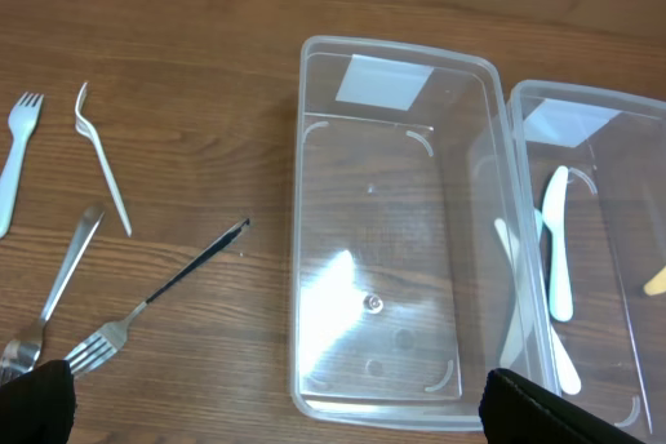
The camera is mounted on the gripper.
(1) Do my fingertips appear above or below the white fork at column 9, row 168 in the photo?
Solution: below
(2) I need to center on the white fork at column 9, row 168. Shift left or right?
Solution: left
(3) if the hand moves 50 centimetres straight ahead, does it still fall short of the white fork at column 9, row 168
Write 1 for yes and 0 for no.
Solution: 0
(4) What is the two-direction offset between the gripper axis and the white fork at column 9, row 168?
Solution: 25.4 centimetres to the left and 4.5 centimetres down
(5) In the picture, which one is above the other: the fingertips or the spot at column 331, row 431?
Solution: the fingertips
